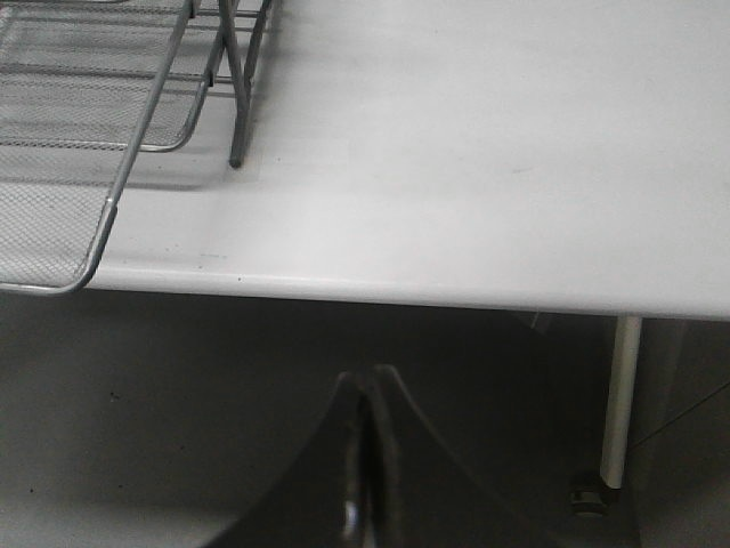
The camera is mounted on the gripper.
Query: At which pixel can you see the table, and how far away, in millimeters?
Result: (456, 170), 485 millimeters
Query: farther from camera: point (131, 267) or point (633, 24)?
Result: Point (633, 24)
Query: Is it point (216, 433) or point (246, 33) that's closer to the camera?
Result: Point (246, 33)
